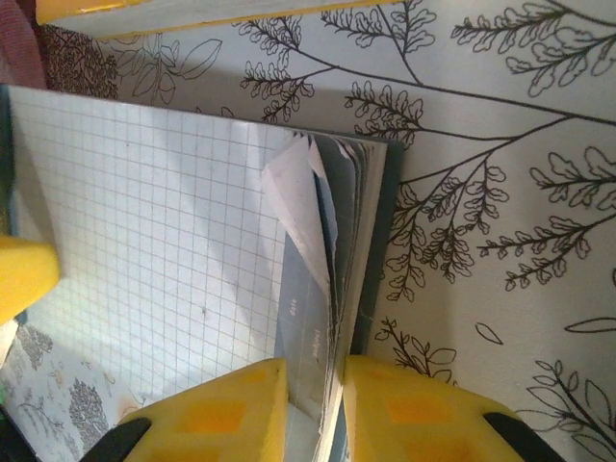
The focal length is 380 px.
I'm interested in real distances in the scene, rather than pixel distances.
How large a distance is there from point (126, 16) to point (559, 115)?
11.6cm

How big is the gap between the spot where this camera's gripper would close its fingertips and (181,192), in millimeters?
57

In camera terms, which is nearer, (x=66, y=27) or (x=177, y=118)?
(x=177, y=118)

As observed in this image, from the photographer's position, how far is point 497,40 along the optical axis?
0.066 metres

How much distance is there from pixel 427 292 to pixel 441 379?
0.020 meters

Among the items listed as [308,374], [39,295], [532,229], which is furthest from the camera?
[39,295]

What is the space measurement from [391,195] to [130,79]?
0.110m

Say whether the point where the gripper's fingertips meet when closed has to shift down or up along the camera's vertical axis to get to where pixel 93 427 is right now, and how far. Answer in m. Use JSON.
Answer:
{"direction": "down", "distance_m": 0.077}

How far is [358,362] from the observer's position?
85 mm

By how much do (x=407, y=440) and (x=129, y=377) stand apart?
0.106 m

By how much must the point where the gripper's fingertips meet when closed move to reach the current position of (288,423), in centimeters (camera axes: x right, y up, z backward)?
(-0.7, -1.3, -0.1)

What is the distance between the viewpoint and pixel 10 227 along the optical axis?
14.1 centimetres

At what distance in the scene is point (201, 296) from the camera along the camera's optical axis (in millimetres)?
100

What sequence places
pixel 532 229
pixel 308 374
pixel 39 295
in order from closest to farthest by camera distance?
pixel 532 229
pixel 308 374
pixel 39 295

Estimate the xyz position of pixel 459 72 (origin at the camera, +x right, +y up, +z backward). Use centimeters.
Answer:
(2.8, 3.0, -7.0)

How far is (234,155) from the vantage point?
0.284 ft

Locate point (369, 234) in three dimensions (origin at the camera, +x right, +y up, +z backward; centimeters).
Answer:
(1.2, -0.1, -7.7)

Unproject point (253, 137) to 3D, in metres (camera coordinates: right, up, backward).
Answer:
(-0.013, 0.021, -0.083)

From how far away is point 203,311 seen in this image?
0.331 feet

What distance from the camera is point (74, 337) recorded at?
138 millimetres

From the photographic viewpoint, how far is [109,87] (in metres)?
0.145

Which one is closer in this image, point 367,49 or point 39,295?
point 367,49

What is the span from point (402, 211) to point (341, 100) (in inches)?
1.14

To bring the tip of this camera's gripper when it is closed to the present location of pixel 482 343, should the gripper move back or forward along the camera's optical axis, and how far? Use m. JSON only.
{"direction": "back", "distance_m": 0.018}

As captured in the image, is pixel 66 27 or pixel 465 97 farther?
pixel 66 27

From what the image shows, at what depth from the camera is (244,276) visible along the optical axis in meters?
0.092

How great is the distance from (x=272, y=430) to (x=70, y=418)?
23.7cm
